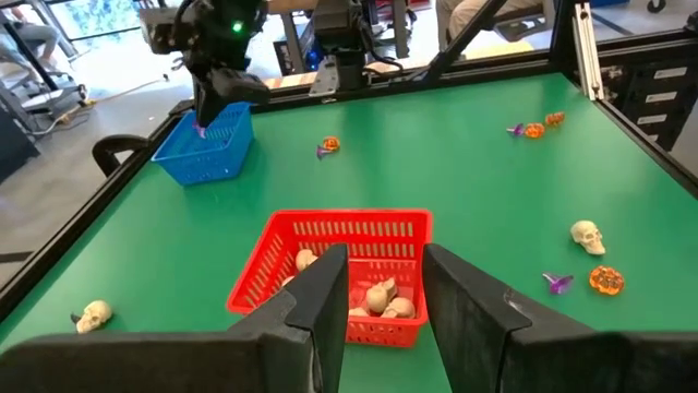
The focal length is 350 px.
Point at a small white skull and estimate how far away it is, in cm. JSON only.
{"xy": [587, 236], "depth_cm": 31.8}
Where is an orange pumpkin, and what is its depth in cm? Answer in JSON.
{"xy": [606, 282], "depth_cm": 28.7}
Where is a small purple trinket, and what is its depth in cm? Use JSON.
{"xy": [561, 282], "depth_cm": 29.8}
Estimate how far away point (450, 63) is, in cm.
61.2
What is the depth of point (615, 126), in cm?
46.1
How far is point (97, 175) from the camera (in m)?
2.320
